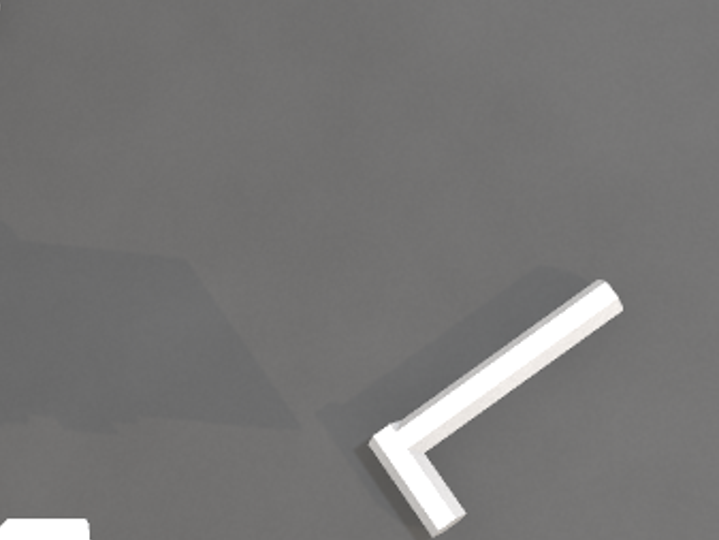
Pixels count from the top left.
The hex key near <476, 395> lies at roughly 18.3 centimetres from the camera.
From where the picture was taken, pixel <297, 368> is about 19.6 centimetres away.
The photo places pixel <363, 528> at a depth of 18.7 centimetres.
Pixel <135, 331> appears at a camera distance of 20.3 centimetres.
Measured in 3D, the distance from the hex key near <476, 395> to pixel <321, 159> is 5.0 centimetres.
